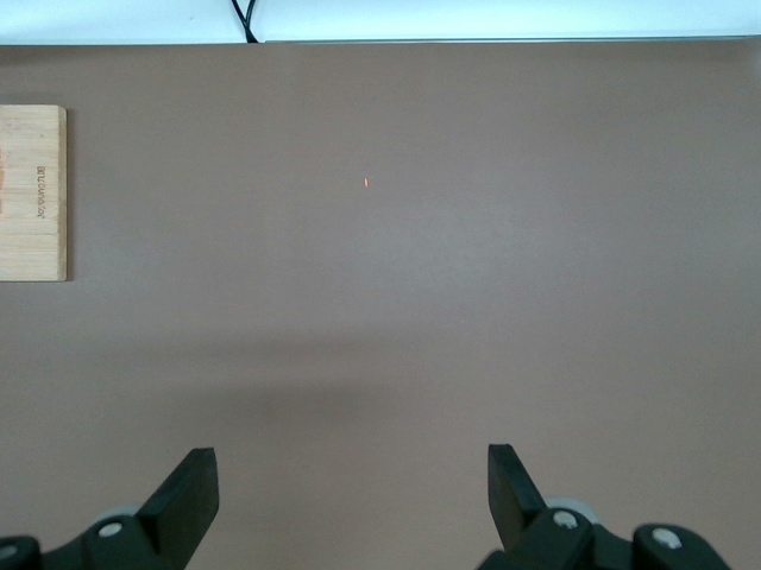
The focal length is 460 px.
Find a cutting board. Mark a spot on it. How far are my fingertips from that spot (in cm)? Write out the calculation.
Where the fingertips would meet: at (353, 454), depth ≈ 16.4 cm
Cutting board: at (32, 130), depth ≈ 61.5 cm
Forward = object depth − fingertip depth = 61.5 − 16.4 = 45.1 cm
Right of the fingertips ≈ -46.3 cm
Down from the fingertips ≈ -27.2 cm
Distance = √(forward² + right² + down²) = √(45.1² + (-46.3)² + (-27.2)²) = 70.1 cm
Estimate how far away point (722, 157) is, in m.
0.62
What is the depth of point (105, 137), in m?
0.63
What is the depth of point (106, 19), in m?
0.61
